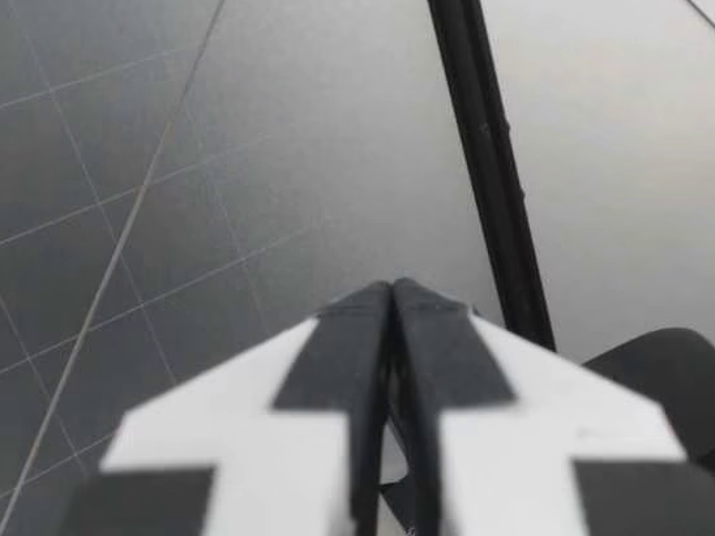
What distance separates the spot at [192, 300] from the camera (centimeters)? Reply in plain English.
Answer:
It's about 38.3 cm away.
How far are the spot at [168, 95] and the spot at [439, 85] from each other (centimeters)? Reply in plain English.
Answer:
It's about 14.7 cm.
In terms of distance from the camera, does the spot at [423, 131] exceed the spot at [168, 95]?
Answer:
yes
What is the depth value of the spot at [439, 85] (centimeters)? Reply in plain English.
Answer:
Around 43.7 cm.
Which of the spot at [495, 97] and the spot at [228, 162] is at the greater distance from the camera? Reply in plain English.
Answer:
Looks like the spot at [495, 97].
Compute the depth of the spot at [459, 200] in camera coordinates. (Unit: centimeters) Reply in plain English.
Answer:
It's about 45.6 cm away.
